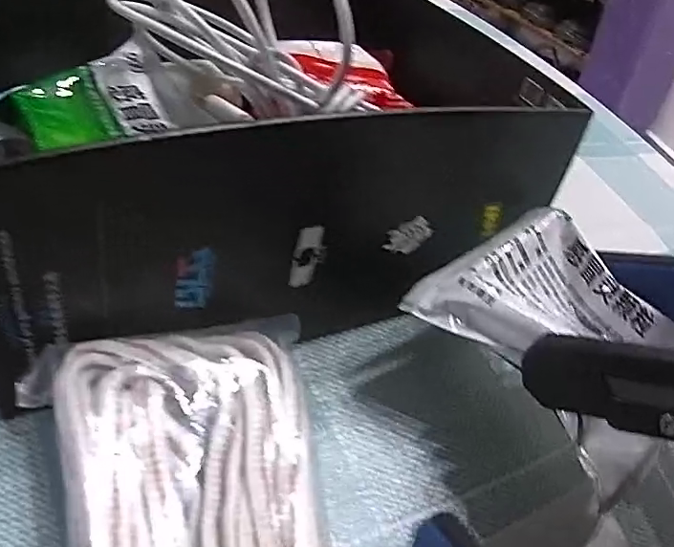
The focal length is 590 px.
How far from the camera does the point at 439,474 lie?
15.0 centimetres

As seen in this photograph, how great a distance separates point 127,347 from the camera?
0.12 m

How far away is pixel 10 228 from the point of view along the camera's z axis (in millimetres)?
93

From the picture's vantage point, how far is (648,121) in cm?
138.4

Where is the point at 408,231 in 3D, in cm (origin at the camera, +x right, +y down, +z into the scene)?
(2.0, -1.1, 15.8)

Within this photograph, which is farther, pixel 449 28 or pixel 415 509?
pixel 449 28

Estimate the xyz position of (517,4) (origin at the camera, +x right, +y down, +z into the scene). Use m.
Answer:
(0.536, -0.737, 1.457)

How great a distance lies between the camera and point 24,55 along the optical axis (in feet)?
0.57

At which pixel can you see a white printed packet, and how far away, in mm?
(556,280), 160 mm

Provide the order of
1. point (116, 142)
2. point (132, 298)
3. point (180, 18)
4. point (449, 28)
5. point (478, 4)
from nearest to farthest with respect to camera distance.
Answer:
point (116, 142), point (132, 298), point (180, 18), point (449, 28), point (478, 4)

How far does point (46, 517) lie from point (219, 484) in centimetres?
4.4

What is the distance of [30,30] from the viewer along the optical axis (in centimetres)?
16.9

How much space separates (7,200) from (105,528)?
2.47 inches

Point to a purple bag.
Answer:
(642, 32)

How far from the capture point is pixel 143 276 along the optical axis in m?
0.12

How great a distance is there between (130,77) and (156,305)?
8.9 cm

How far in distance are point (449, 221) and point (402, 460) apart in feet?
0.22

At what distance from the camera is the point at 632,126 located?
1.35 m

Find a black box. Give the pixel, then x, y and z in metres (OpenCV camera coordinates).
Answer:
(279, 232), at (-0.013, -0.009, 0.132)

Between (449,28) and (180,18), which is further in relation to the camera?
(449,28)
